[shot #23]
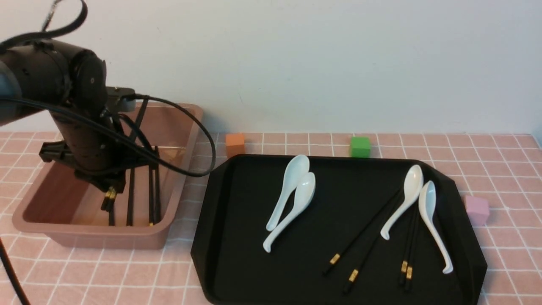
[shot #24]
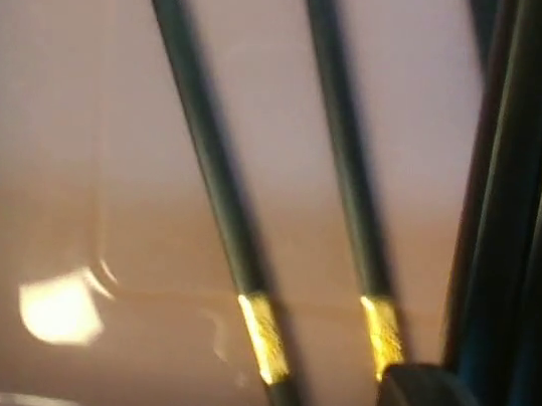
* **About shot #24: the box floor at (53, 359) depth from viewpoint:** 0.220 m
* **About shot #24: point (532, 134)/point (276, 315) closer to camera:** point (532, 134)
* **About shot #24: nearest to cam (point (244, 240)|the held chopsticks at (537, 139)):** the held chopsticks at (537, 139)
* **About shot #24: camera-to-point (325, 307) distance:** 0.220 m
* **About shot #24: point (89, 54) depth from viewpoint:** 0.213 m
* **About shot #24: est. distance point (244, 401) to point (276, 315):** 0.023 m
